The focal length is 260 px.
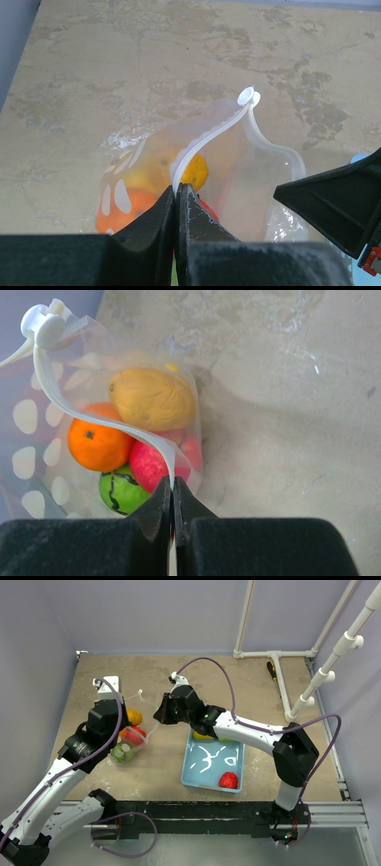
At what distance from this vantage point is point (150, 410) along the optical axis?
223 mm

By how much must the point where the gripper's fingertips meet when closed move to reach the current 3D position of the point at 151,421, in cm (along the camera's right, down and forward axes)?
(-2.4, -3.9, 7.8)

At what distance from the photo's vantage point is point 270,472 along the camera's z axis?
0.945 ft

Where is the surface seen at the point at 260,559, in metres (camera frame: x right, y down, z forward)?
(0.008, 0.015, 0.031)

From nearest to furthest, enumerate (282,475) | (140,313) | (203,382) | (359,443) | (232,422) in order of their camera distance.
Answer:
1. (359,443)
2. (282,475)
3. (232,422)
4. (203,382)
5. (140,313)

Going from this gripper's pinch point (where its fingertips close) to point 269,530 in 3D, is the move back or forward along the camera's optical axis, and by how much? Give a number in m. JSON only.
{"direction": "back", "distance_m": 0.114}

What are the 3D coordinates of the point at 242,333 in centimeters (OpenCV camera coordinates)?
(6.4, -12.3, 32.4)

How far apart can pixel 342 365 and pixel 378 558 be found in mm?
179

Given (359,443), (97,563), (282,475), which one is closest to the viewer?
(97,563)

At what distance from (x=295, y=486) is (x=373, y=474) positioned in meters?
0.067

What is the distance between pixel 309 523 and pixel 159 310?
42.8cm

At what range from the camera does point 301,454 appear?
0.274m

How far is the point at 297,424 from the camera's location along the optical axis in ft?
0.915

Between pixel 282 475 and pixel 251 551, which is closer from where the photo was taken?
pixel 251 551

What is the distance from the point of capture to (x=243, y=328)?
0.324 metres

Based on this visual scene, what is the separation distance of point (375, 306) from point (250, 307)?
0.418 ft

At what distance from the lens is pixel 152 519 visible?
80 millimetres

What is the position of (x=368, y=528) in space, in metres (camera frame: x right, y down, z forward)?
(0.159, 0.086, 0.237)

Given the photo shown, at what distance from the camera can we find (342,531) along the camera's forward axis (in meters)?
0.247

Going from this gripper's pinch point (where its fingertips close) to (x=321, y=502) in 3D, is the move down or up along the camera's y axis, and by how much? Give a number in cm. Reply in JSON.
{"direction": "down", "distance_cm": 4.0}

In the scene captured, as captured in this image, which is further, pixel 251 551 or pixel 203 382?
pixel 203 382

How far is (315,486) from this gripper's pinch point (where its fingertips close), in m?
0.180

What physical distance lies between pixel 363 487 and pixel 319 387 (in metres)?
0.104

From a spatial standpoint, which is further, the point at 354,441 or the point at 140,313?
the point at 140,313

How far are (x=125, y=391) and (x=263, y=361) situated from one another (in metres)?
0.172

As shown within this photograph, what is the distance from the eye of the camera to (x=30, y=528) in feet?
0.106

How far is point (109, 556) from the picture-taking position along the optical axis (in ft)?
0.100
